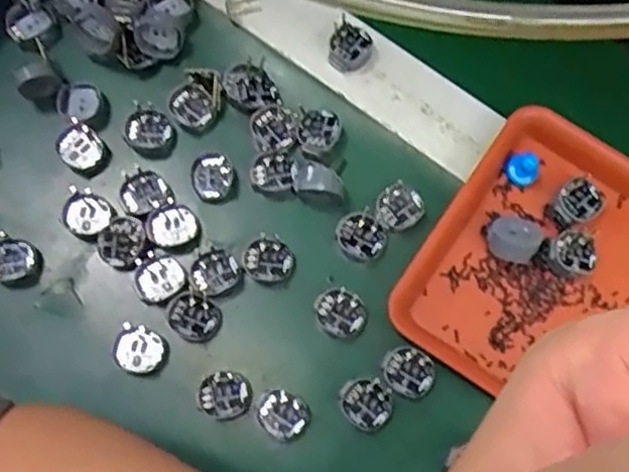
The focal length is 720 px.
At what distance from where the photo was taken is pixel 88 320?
42.3 cm

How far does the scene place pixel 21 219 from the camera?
17.53 inches

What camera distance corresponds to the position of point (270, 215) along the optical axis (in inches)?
16.90

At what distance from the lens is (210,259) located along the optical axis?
1.358 ft

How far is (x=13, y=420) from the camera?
0.280m

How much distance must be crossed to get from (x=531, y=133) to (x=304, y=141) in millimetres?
134

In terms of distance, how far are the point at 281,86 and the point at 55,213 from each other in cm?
15.5

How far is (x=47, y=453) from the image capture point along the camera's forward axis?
0.266 metres

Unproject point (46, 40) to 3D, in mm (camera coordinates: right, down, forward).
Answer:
(-167, -122, 457)

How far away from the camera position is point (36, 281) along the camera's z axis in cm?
42.6

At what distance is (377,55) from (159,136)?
0.141 meters

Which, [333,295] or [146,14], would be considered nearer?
[333,295]

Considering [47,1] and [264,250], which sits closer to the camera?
[264,250]

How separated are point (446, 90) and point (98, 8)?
0.216 m

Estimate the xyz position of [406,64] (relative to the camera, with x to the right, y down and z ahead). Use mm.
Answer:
(56, -105, 439)

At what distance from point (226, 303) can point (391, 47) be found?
0.603 feet

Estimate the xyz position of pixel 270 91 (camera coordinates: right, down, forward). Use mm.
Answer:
(-27, -88, 442)

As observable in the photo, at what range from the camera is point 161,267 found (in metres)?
0.420

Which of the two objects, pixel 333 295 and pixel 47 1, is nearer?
pixel 333 295

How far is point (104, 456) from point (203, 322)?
14.8cm

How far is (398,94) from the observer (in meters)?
0.442
